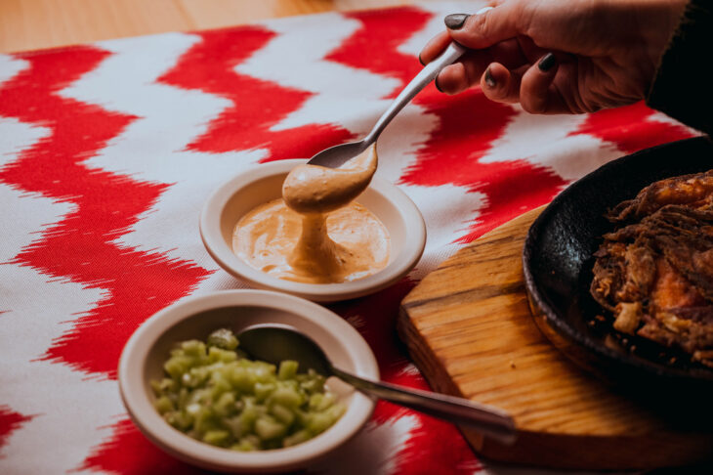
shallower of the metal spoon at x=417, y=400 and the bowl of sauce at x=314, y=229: the metal spoon
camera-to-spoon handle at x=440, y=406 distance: 0.433 m
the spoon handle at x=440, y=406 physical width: 0.010 m
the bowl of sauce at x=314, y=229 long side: 0.114 m
